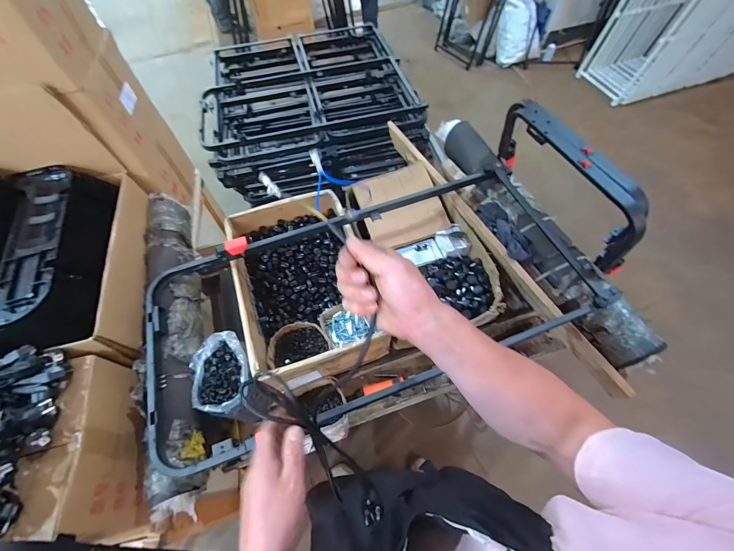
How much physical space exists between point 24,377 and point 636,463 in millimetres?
961

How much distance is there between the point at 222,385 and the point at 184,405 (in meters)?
0.09

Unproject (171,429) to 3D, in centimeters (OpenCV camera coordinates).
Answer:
(-41.1, 32.4, 65.6)

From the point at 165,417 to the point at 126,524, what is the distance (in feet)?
0.78

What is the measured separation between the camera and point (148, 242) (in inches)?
36.06

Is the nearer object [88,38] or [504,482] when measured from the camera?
[88,38]

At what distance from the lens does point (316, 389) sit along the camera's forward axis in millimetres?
843

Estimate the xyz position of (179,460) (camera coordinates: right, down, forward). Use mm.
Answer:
(-380, 374, 634)

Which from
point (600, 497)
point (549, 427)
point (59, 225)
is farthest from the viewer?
point (59, 225)

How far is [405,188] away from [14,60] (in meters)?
0.95

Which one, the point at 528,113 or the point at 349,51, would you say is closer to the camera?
the point at 528,113

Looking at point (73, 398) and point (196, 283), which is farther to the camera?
point (196, 283)

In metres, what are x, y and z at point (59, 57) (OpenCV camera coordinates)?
(-0.685, -0.485, 0.697)

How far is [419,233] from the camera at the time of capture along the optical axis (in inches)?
39.07

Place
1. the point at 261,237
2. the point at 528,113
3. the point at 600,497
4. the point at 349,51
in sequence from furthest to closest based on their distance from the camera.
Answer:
the point at 349,51 > the point at 261,237 > the point at 528,113 > the point at 600,497

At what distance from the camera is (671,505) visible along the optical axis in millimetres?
244

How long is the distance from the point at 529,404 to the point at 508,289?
626 mm

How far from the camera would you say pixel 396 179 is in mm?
1044

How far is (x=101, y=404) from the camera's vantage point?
2.176ft

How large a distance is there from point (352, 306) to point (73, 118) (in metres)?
0.92

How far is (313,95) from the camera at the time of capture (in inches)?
62.78

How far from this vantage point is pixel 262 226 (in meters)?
1.02

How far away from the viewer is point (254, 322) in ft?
2.80
